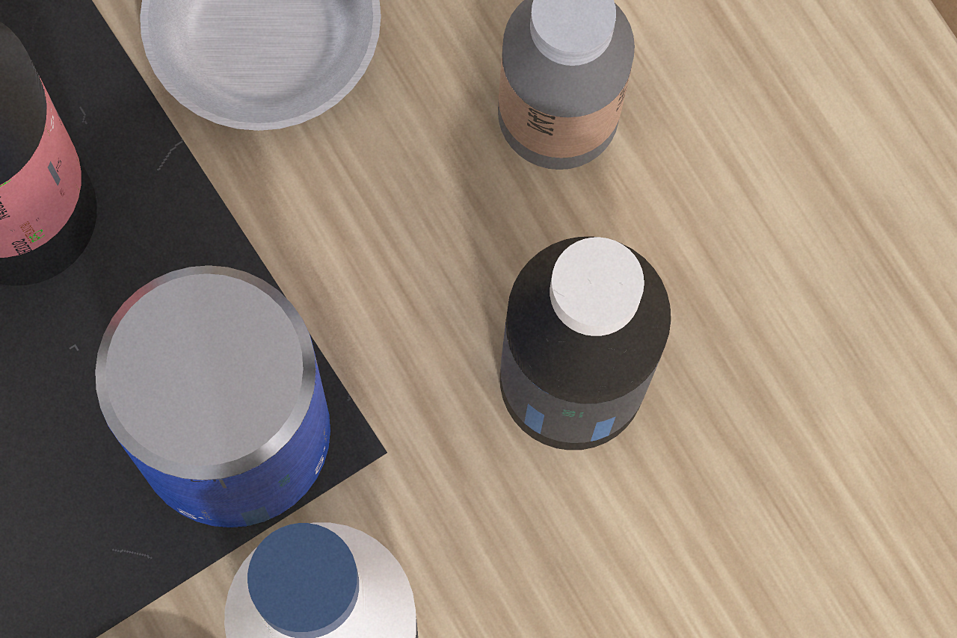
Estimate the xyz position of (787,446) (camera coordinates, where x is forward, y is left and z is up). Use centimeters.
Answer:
(85.5, -11.9, -4.9)

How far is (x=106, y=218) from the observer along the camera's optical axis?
87.2cm

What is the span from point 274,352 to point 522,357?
0.084 meters

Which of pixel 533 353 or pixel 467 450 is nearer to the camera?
pixel 533 353

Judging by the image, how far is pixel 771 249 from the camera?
0.874 m

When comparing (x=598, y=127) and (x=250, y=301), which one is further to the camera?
(x=598, y=127)

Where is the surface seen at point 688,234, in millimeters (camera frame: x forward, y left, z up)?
(875, -82, 33)

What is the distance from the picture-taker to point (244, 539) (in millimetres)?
841

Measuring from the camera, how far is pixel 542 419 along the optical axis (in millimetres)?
814

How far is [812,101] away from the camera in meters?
0.890

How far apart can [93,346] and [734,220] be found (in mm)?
255

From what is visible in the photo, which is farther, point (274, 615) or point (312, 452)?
point (312, 452)

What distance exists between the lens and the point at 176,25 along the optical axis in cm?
88.5

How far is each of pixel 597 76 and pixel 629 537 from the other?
0.176 meters

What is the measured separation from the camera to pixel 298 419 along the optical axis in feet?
2.440

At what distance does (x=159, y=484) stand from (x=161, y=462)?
4.1 centimetres

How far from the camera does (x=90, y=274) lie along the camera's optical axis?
0.866m

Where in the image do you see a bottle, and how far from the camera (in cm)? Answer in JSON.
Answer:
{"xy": [582, 341], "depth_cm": 73.7}
